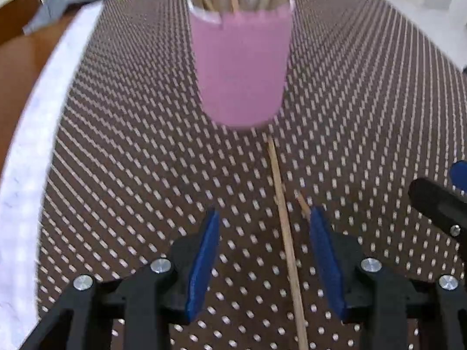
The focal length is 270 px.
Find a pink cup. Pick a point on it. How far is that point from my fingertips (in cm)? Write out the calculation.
Where the fingertips would meet: pixel (262, 216), depth ≈ 13.1 cm
Pink cup: pixel (240, 51), depth ≈ 17.2 cm
Ahead = object depth - fingertip depth = 17.2 - 13.1 = 4.1 cm
Right of the fingertips ≈ -1.5 cm
Down from the fingertips ≈ -9.9 cm
Total distance = √(ahead² + right² + down²) = √(4.1² + (-1.5)² + (-9.9)²) = 10.8 cm
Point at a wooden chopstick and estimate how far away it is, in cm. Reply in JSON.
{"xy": [298, 310], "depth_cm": 15.2}
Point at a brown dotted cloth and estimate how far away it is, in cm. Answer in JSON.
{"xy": [378, 112], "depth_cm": 26.5}
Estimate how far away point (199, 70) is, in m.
0.208
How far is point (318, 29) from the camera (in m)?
0.359
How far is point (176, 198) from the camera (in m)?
0.197
